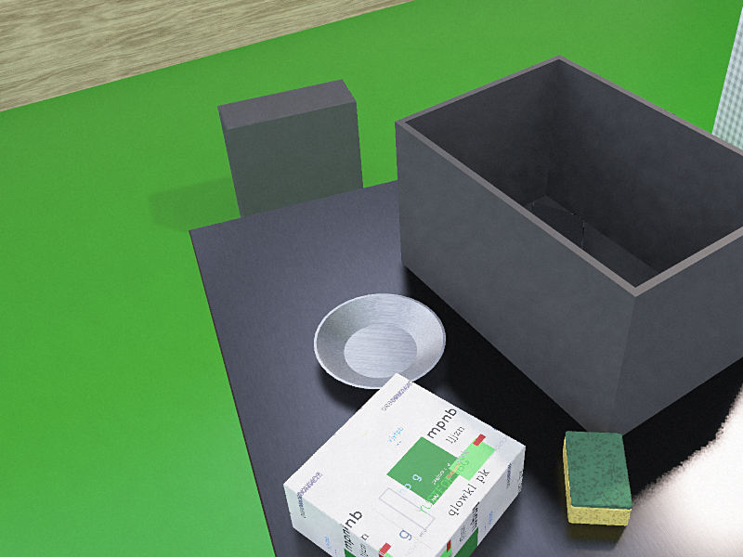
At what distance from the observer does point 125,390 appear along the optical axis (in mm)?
2269

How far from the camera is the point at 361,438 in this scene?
831 mm

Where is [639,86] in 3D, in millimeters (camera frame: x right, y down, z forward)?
(1047, -749, 3287)

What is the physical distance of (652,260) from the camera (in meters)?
1.092

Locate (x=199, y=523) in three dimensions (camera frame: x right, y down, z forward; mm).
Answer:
(-399, 567, 1949)

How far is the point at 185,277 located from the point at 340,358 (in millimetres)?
1688

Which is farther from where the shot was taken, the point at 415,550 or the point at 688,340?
the point at 688,340

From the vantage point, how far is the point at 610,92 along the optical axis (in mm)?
1030

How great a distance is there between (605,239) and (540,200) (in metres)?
0.120

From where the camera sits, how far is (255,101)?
2.480 meters

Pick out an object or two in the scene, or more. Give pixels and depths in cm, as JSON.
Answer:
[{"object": "box", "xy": [406, 479], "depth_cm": 79.2}]

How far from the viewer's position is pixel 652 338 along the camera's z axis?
0.817 metres

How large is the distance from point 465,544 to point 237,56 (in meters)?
3.219

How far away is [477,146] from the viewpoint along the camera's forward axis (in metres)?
1.088

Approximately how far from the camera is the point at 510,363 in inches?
39.14

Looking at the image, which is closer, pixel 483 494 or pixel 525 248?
pixel 483 494

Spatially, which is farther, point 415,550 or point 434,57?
point 434,57

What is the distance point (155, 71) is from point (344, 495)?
3.175 meters
